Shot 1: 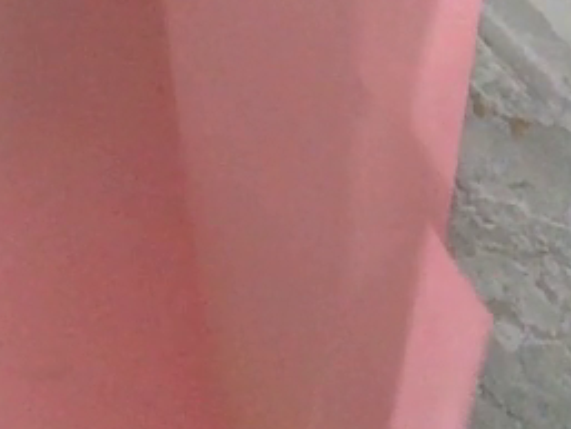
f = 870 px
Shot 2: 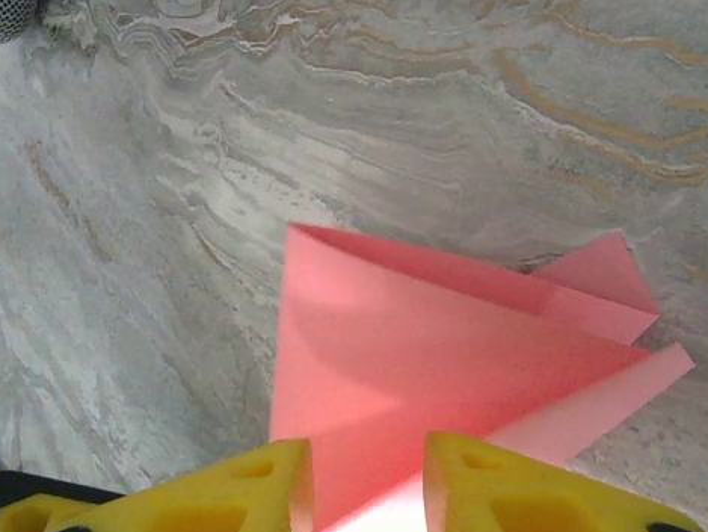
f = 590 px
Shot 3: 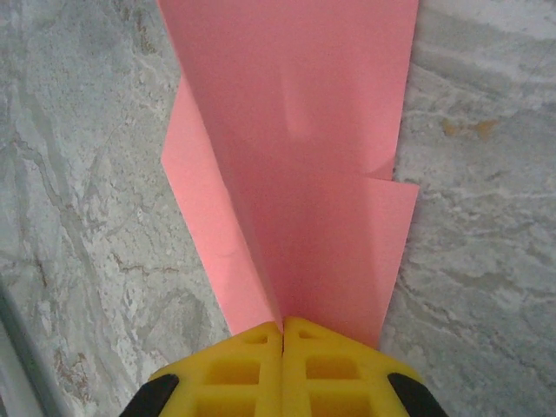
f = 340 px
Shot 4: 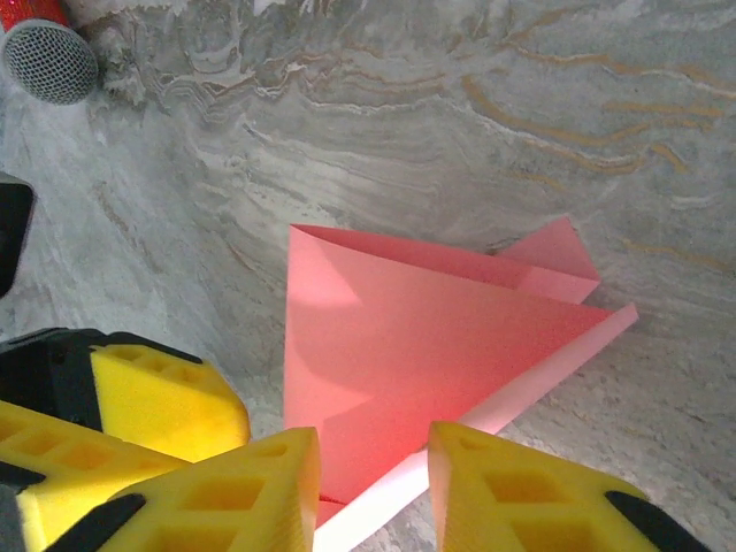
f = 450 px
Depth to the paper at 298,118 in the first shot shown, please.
It's about 4.7 inches away.

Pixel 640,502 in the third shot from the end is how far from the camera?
The camera is 2.7 inches from pixel 640,502 in the third shot from the end.

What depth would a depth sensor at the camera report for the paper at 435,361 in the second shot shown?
Somewhere near 5.3 inches.

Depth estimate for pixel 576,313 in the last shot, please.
Pixel 576,313 in the last shot sits about 4.0 inches away.

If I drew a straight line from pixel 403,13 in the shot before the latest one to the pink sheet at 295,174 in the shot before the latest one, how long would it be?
It comes to 2.1 inches.

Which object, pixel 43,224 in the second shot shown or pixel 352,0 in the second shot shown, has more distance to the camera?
That would be pixel 43,224 in the second shot shown.

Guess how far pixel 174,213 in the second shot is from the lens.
I'd say 9.3 inches.

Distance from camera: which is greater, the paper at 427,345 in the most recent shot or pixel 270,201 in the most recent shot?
pixel 270,201 in the most recent shot

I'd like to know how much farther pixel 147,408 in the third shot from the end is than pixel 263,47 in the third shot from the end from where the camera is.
Roughly 2.9 inches.

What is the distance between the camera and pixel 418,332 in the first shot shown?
I'd estimate 5.2 inches.

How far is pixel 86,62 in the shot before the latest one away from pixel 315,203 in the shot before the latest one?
Straight line: 7.2 inches.

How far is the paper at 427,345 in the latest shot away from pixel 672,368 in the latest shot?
That's roughly 2.2 inches.

